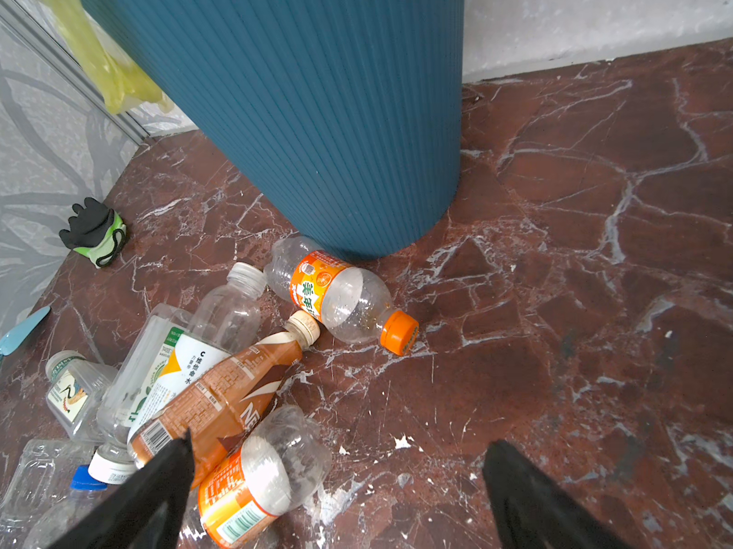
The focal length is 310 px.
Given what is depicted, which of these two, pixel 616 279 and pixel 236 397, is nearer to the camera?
pixel 236 397

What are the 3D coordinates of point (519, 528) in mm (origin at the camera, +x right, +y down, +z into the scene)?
(39, 61, 84)

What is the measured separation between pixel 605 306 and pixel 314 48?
25.8 centimetres

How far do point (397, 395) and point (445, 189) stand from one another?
7.15 inches

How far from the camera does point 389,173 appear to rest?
236mm

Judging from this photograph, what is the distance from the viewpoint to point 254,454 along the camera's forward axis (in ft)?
0.710

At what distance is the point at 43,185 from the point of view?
0.559 metres

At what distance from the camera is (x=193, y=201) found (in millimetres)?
487

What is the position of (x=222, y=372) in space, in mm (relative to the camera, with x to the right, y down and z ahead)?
(-115, 73, 235)

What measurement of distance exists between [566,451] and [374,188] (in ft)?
0.702

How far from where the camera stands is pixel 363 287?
0.255m

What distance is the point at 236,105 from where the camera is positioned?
0.171 m

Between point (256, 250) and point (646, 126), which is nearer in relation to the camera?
point (646, 126)

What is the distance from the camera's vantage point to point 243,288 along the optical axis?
31.5cm

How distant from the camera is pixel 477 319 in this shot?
0.272 meters

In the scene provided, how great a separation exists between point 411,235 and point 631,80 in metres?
0.254

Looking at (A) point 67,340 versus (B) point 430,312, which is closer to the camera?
(B) point 430,312

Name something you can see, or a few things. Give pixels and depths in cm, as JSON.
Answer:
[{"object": "black glove", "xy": [94, 232], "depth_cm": 52.7}, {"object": "orange-capped bottle", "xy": [339, 296], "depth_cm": 25.4}, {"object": "brown-labelled bottle", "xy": [229, 395], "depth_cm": 22.4}]
